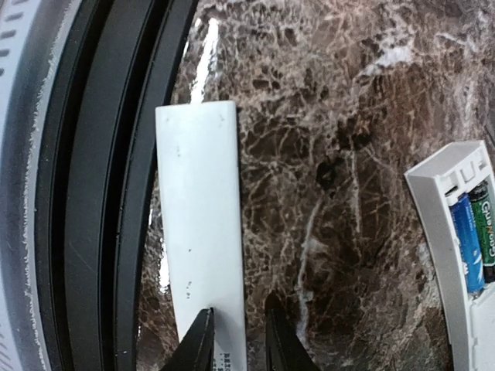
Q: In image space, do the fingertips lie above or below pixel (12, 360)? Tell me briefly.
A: The fingertips appear above pixel (12, 360) in the photo.
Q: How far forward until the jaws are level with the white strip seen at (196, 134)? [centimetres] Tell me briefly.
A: 2.0 cm from the fingertips.
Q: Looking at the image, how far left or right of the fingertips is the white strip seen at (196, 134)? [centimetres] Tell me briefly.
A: Should be 1.4 cm to the left.
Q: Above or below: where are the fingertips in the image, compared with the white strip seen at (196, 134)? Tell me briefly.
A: The fingertips appear below the white strip seen at (196, 134) in the image.
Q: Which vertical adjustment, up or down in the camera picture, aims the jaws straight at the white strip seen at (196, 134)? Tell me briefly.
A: Should be up.
